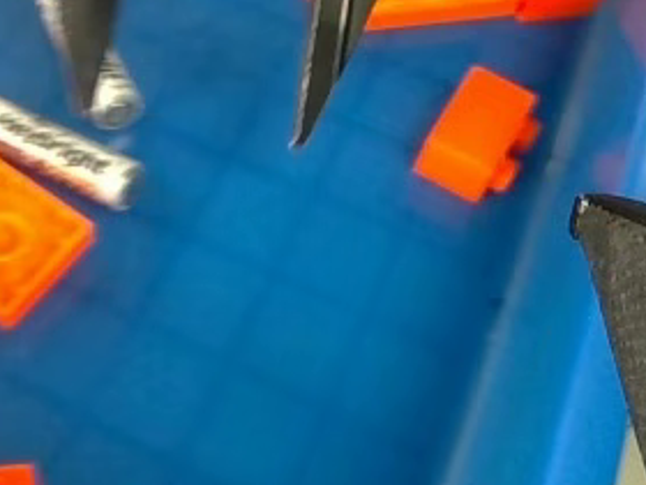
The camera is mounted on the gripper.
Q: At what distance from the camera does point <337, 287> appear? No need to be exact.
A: 9 in
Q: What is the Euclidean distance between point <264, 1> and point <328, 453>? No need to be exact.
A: 5 in
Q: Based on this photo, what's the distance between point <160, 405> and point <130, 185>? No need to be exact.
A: 2 in
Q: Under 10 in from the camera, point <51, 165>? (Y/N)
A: Y
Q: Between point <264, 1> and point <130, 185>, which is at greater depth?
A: point <264, 1>
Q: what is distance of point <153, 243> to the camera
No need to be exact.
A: 9 in
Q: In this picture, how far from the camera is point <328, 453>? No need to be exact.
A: 8 in
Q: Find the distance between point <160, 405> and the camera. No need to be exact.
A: 8 in
